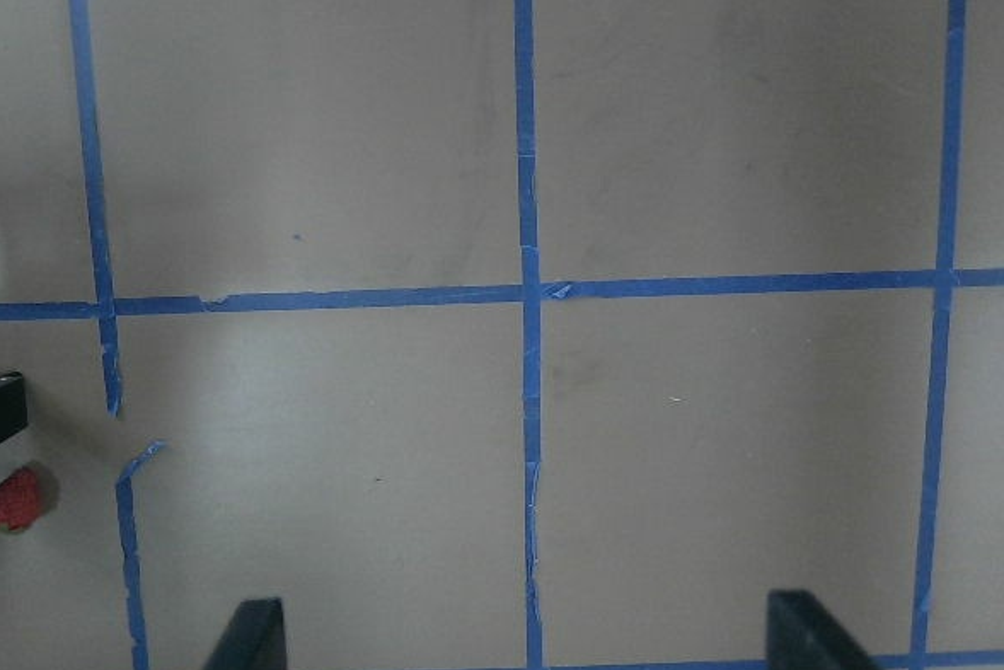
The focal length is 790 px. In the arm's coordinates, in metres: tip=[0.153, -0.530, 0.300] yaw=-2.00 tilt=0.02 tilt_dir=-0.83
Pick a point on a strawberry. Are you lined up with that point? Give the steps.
Strawberry: at (9, 505)
Spot straight below the gripper: (484, 381)
Offset right in the image ≈ -0.270 m
Offset up in the image ≈ -0.062 m
Image right, in the arm's axes = (cos(yaw), sin(yaw)) = (cos(-2.00), sin(-2.00)) = (-0.416, -0.909)
Image up, in the arm's axes = (-sin(yaw), cos(yaw)) = (0.909, -0.416)
Move = offset right × image right + offset up × image up = -0.270 × (-0.416, -0.909) + (-0.062) × (0.909, -0.416) = (0.056, 0.271) m
Target = tip + move = (0.153, -0.530) + (0.056, 0.271) = (0.209, -0.259) m
Length of the move = √(0.056² + 0.271²) = 0.277 m
Lined up (within 0.02 m)? 0.277 ≥ 0.02, so no
